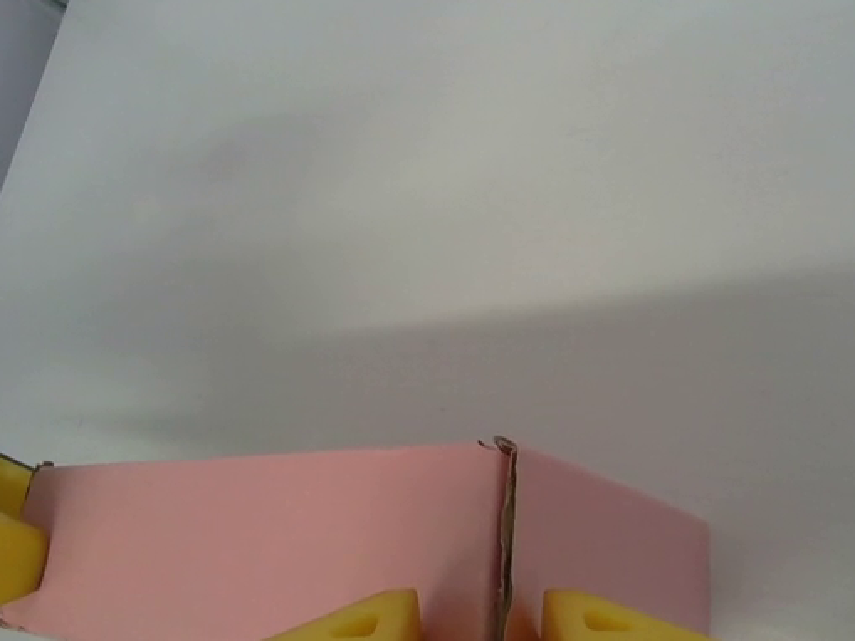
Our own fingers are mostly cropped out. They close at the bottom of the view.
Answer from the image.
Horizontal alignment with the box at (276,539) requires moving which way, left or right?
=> Left, as far as I can tell.
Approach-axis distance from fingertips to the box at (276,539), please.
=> Roughly 0.022 m ahead of the tips.
